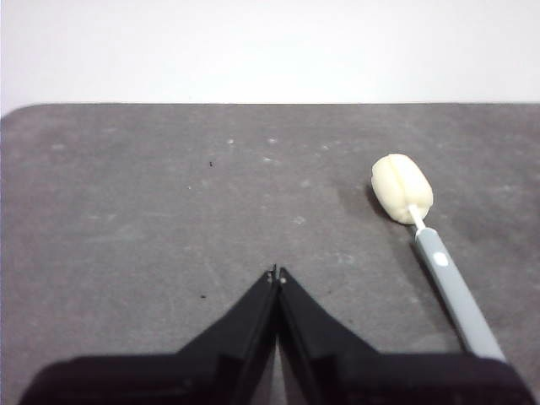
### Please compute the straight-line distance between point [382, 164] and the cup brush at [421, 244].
~11.0 cm.

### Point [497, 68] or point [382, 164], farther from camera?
Point [497, 68].

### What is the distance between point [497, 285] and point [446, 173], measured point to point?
~22.6 cm.

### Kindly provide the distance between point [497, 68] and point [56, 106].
~84.6 cm.

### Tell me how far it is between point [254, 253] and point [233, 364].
~27.9 cm.

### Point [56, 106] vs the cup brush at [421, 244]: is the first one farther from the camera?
Yes.

